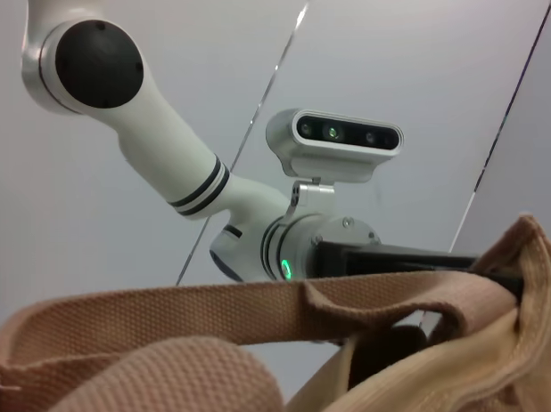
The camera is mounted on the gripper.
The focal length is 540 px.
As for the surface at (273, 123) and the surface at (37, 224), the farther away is the surface at (37, 224).
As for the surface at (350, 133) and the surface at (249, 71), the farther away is the surface at (249, 71).
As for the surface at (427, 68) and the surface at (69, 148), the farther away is the surface at (427, 68).
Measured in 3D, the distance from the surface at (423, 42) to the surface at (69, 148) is 60 cm.
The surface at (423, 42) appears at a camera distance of 92 cm.
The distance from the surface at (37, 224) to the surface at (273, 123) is 54 cm.
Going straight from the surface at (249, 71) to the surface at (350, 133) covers 53 cm.
